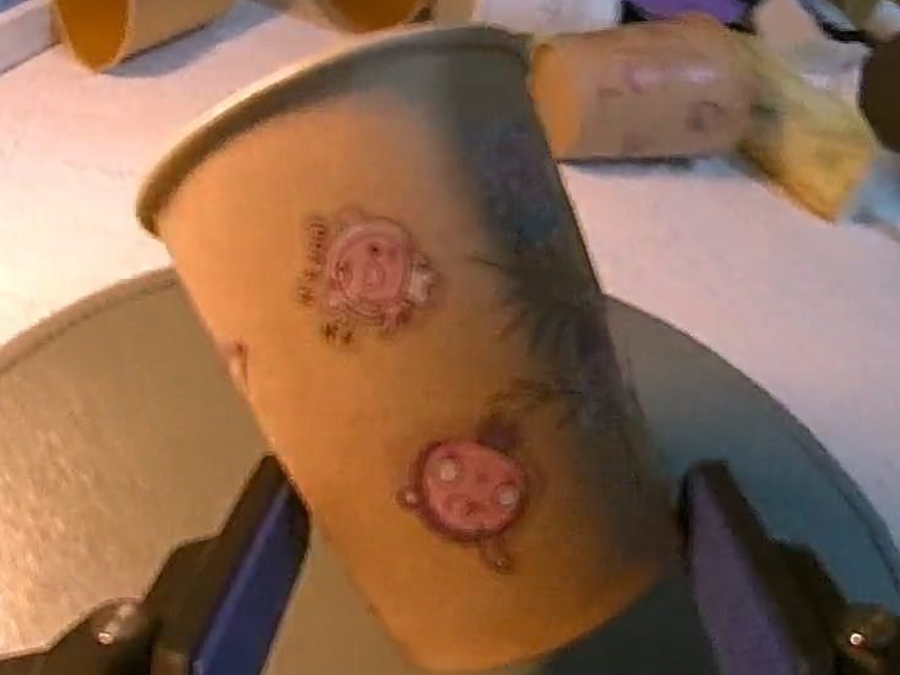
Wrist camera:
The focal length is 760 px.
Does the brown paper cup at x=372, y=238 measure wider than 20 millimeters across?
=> Yep
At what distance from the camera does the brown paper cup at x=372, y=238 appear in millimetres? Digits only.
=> 86
